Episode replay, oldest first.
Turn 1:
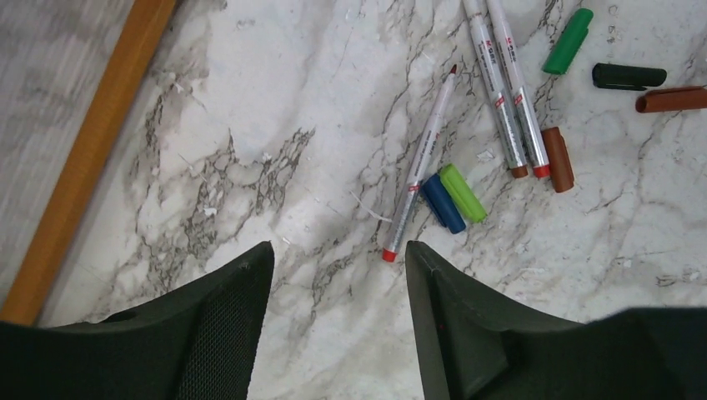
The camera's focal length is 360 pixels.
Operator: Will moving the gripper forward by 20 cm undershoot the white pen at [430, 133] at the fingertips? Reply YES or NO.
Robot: NO.
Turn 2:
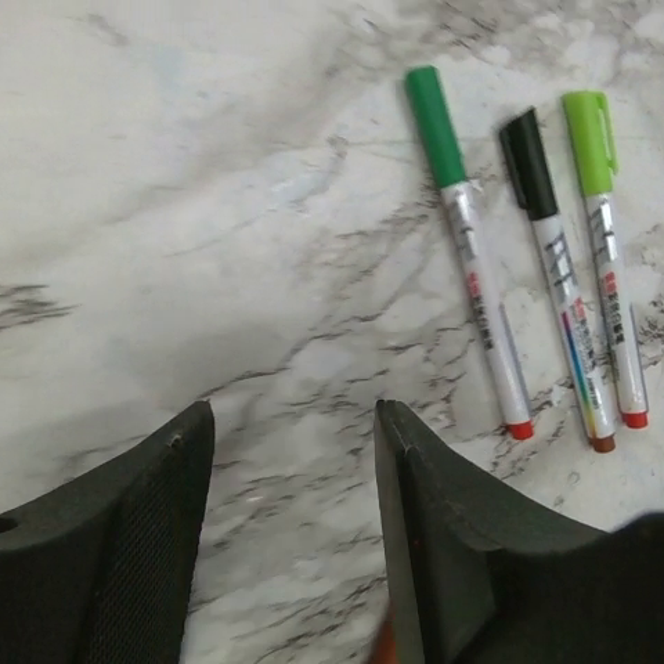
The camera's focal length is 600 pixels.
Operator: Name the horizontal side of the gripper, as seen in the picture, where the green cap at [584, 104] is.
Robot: Right.
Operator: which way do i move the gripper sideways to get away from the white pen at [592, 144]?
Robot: Left.
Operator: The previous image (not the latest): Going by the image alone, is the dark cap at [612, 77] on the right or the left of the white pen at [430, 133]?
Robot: Right.
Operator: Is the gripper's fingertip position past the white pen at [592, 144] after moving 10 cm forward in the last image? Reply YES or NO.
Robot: NO.
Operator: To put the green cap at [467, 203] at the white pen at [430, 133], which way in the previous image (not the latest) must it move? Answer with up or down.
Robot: Up.
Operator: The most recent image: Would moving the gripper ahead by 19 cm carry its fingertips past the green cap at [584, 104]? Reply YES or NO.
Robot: YES.
